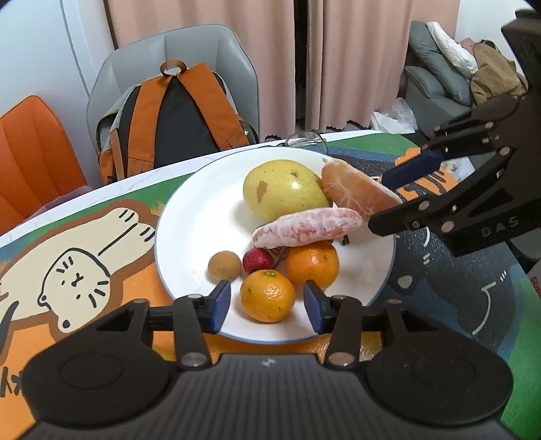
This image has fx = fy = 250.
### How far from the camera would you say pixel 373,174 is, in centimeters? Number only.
30.5

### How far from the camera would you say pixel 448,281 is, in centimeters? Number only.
20.3

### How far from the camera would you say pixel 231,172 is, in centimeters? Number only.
26.7

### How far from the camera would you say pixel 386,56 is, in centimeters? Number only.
129.2

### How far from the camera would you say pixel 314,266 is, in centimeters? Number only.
18.1

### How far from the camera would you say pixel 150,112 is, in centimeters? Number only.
48.2

